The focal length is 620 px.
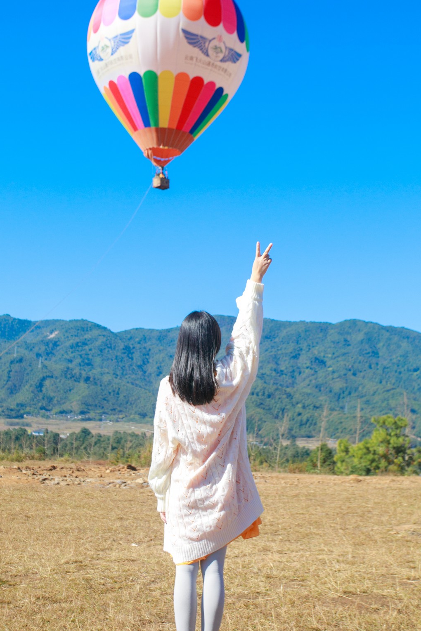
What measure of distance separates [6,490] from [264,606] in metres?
7.53

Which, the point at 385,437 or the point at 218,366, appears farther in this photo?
the point at 385,437

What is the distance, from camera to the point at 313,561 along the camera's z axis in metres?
6.06

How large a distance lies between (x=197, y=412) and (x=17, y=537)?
4.91 m

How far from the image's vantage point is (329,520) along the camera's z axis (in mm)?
8657

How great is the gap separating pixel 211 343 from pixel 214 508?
2.66 feet

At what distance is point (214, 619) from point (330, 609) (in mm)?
1787

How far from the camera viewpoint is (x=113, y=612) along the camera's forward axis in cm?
438

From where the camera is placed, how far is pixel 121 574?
545 cm

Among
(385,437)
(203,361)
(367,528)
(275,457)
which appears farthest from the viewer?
(275,457)

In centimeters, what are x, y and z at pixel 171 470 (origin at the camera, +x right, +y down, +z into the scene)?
(-20, 80, 326)

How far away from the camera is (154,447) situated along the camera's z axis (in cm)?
330

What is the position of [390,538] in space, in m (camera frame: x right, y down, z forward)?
(2.07, 2.56, 7.34)

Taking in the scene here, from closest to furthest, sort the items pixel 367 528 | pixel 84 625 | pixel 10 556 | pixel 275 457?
pixel 84 625 < pixel 10 556 < pixel 367 528 < pixel 275 457

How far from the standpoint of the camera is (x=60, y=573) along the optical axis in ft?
17.7

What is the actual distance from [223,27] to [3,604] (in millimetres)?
7967

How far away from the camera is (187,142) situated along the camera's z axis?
9.93 meters

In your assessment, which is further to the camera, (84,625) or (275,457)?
(275,457)

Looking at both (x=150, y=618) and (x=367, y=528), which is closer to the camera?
(x=150, y=618)

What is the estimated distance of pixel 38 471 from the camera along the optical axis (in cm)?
1384

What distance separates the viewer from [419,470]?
2379 cm

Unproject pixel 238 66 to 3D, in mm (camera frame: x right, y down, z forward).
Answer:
(437, -3908, 9480)

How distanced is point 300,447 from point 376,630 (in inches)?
2091
